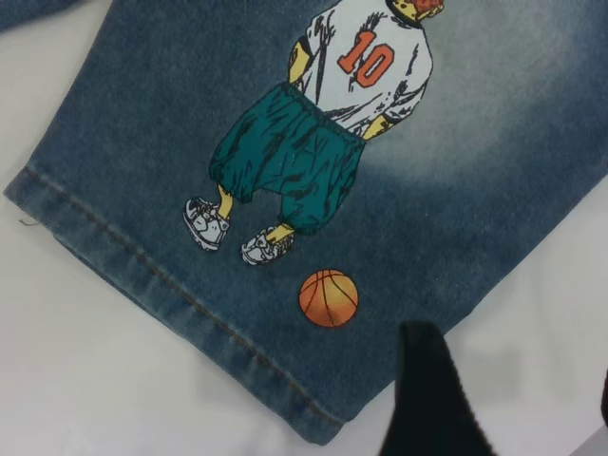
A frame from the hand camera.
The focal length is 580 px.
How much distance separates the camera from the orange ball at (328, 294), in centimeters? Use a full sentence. Measured from the camera, the orange ball at (328, 294) is 27.8 cm away.
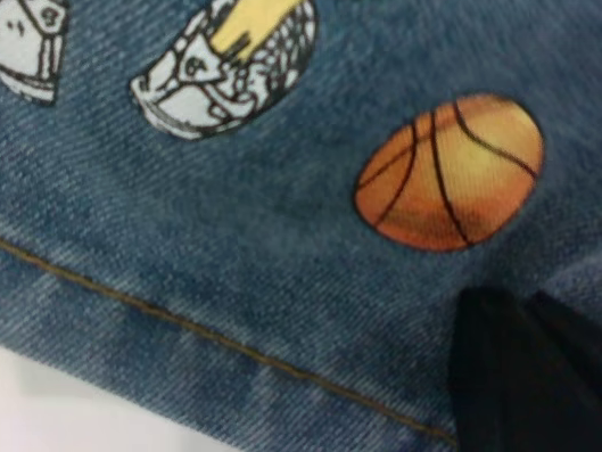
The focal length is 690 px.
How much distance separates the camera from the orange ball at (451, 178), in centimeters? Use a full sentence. Measured from the camera, the orange ball at (451, 178) is 10.7 cm away.
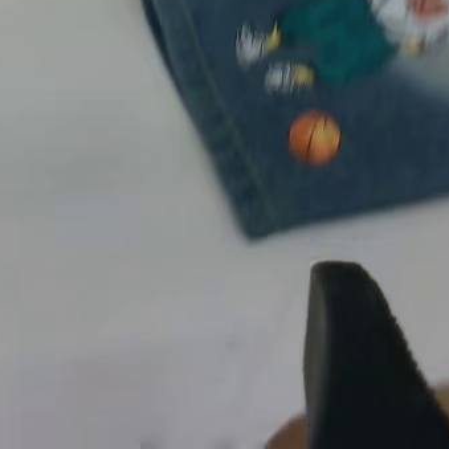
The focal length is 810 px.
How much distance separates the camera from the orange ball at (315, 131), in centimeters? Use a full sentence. Measured from the camera, the orange ball at (315, 131) is 45.1 cm away.
